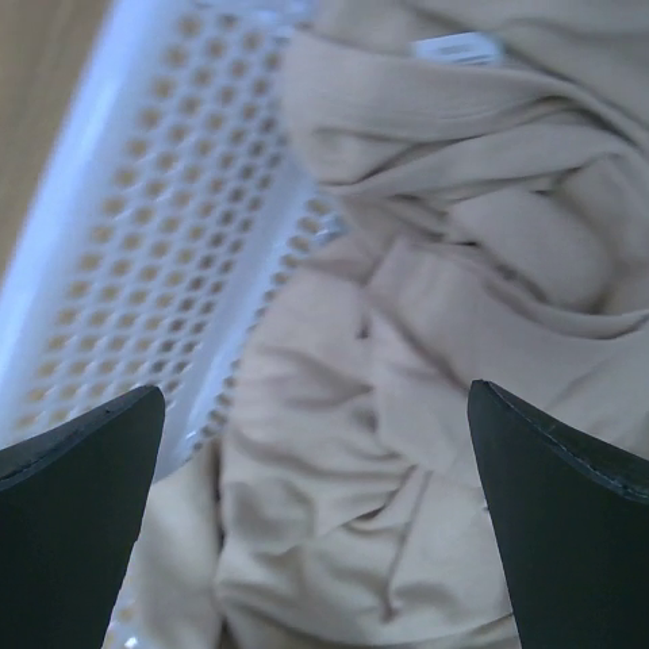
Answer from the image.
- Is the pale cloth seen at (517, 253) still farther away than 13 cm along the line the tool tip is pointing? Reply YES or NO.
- NO
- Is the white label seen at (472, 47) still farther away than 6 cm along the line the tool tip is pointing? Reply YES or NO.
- YES
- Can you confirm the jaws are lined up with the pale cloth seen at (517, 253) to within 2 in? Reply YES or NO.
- NO
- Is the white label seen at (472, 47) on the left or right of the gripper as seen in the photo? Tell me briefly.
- To center on the white label seen at (472, 47), the arm must translate right.
